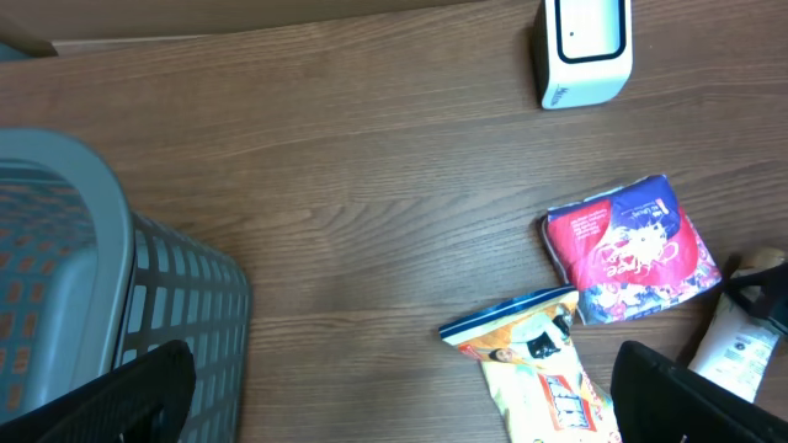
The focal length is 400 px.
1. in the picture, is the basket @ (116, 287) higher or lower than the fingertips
higher
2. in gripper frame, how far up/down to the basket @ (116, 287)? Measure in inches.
down 1.7
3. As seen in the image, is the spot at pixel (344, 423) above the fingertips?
no
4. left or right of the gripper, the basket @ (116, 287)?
left
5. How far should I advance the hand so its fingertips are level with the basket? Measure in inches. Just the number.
3.6
